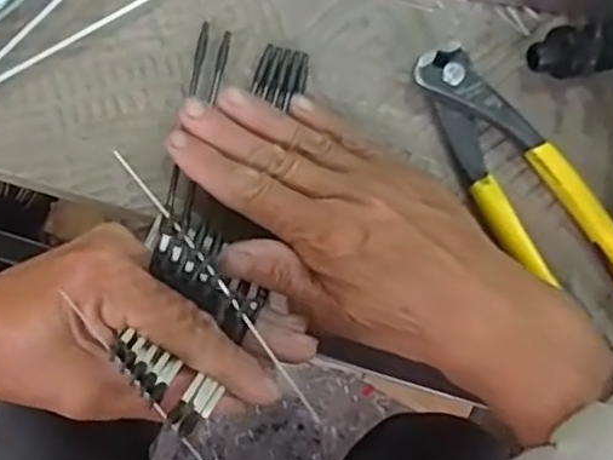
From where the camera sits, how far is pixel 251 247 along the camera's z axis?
29.5 cm

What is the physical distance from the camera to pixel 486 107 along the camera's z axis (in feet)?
1.123

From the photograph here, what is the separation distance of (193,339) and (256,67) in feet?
0.471

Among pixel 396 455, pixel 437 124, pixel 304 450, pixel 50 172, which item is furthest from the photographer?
pixel 304 450

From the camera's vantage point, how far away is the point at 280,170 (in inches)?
12.11

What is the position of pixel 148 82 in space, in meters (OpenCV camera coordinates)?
(-0.073, -0.068, 0.332)

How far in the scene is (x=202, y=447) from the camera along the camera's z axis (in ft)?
3.536

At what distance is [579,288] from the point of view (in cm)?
34.2

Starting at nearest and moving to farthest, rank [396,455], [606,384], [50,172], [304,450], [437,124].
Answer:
[606,384] → [50,172] → [437,124] → [396,455] → [304,450]

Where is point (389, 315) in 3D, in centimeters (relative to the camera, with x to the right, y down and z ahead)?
(3.1, 3.3, 29.0)

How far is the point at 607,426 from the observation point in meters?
0.274

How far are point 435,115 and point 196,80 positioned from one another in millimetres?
111

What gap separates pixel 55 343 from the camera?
247mm

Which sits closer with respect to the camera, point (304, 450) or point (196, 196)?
point (196, 196)

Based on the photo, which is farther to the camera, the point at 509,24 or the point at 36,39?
the point at 509,24

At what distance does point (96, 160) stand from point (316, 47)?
4.60 inches

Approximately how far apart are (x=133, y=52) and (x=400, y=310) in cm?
16.8

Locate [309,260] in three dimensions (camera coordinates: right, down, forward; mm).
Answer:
(0, 12, 298)

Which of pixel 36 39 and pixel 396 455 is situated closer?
pixel 36 39

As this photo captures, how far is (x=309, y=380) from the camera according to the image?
3.557 feet

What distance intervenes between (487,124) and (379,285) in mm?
108

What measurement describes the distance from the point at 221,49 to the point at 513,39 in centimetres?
14.0

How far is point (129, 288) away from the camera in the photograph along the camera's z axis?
249mm
